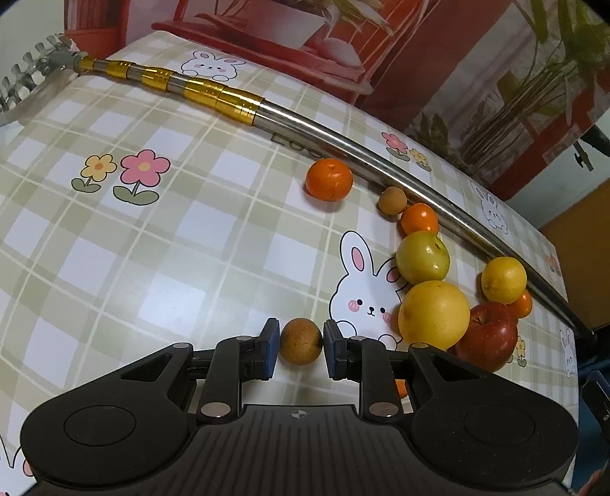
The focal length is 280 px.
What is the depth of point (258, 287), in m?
0.188
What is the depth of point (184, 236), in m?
0.183
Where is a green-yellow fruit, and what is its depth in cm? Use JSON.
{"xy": [422, 257], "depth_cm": 20.9}
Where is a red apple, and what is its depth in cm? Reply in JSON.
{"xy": [487, 335], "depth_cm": 18.8}
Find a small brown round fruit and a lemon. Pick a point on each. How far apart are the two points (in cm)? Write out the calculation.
Small brown round fruit: pixel (300, 347), depth: about 13.8 cm
Lemon: pixel (503, 280), depth: about 24.4 cm
Difference in the image plane: about 21.7 cm
Depth difference = 24.4 - 13.8 = 10.6 cm
Distance = sqrt(difference in the image plane^2 + depth difference^2) = sqrt(21.7^2 + 10.6^2) = 24.2 cm
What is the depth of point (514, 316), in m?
0.279
